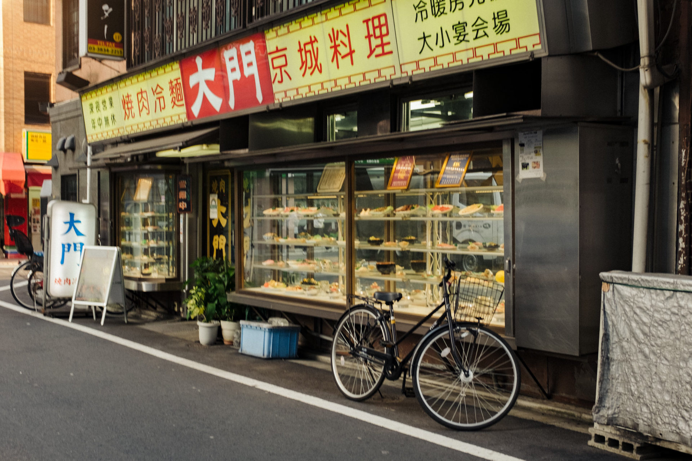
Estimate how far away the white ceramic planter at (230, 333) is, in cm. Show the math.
Edge pixels: (230, 321), (230, 344)
Real size ~ 35.3 cm
Size in pixels = 344 - 321 = 23 px
Focal length ~ 690 px
Distance from the camera = focal length * real size / size in pixels = 690 * 35.3 / 23 = 1059.0 cm
